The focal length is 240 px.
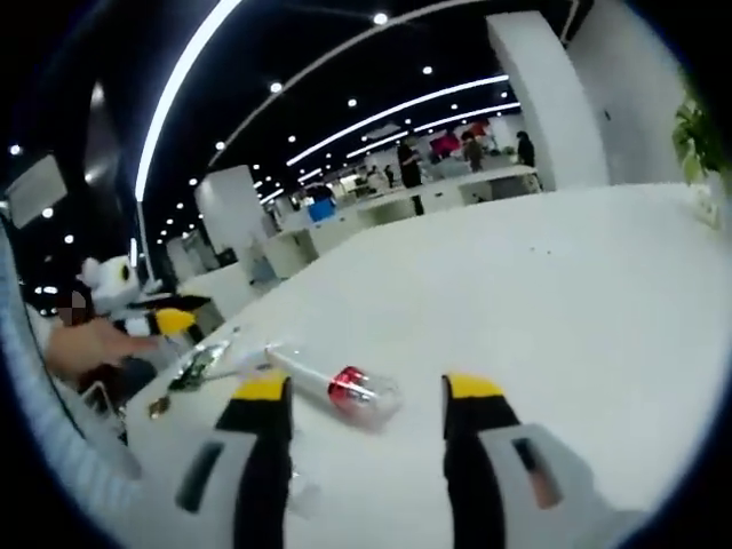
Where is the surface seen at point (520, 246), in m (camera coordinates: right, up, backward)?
(0.295, 0.051, -0.391)

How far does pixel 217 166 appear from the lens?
384.1cm

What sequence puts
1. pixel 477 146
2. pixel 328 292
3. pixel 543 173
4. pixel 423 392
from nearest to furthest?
1. pixel 423 392
2. pixel 328 292
3. pixel 543 173
4. pixel 477 146

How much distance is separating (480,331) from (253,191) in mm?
5240

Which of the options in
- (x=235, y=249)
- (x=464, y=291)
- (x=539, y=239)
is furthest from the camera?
(x=235, y=249)

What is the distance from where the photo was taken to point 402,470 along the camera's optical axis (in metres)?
0.128

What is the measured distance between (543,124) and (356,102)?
10.769 ft

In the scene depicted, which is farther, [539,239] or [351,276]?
[351,276]

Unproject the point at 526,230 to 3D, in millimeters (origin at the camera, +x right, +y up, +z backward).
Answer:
(361, 96, -452)

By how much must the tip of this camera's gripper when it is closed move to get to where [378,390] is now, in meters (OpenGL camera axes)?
(-0.003, -0.037, -0.044)

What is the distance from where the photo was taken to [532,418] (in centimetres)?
12.3

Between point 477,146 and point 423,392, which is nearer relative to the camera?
point 423,392

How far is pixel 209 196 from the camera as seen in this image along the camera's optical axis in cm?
381.9

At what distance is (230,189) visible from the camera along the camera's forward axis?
4.066 metres

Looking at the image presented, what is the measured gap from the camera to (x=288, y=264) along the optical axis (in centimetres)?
372.4

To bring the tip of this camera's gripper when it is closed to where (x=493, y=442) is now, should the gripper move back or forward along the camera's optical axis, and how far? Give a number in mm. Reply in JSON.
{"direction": "back", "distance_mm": 76}

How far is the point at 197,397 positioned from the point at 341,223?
8.704 feet

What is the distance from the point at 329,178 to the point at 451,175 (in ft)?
10.285

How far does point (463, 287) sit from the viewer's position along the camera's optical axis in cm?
34.1

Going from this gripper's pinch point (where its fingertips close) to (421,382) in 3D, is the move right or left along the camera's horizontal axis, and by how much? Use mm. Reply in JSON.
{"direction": "right", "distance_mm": 40}

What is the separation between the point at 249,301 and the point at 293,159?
425.8 centimetres

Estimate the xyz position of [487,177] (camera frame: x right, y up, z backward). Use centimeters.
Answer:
(122.1, 96.5, -208.0)

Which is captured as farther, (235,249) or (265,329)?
(235,249)

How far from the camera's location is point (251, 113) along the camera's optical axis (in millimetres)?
2604

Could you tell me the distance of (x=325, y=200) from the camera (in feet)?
9.969

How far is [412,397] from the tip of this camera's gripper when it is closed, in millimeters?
93

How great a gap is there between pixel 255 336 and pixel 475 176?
8.975 ft
